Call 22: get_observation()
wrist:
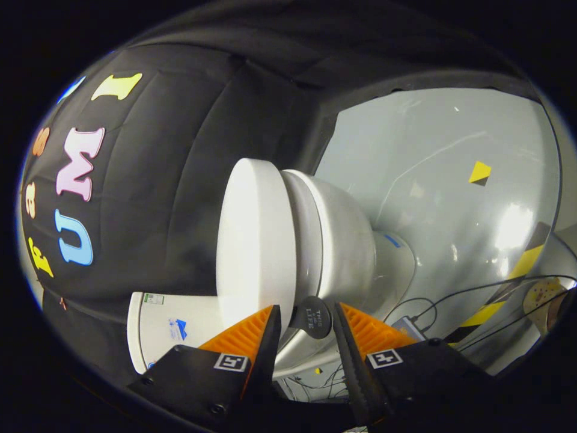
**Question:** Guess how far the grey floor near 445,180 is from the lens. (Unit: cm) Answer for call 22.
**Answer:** 35.1 centimetres.

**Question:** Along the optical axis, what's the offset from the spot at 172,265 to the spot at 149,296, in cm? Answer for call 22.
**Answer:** -43.0 centimetres.

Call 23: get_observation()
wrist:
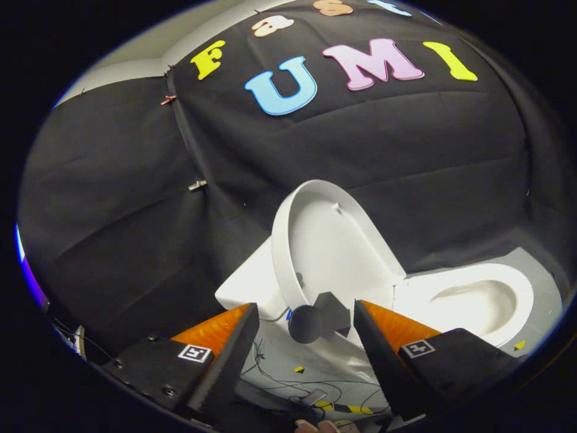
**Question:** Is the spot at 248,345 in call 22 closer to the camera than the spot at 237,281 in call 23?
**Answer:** Yes.

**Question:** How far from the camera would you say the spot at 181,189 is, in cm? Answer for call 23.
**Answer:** 104.9 centimetres.

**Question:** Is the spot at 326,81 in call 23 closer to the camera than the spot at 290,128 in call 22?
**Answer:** Yes.

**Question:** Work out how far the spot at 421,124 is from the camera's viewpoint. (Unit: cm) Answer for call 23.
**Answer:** 58.1 centimetres.

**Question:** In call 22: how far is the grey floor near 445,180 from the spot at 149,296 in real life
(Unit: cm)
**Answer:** 86.6 centimetres.

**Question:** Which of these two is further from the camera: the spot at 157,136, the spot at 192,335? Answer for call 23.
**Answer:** The spot at 157,136.

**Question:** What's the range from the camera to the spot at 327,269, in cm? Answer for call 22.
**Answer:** 15.8 centimetres.

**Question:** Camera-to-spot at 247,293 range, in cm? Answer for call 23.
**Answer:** 25.9 centimetres.

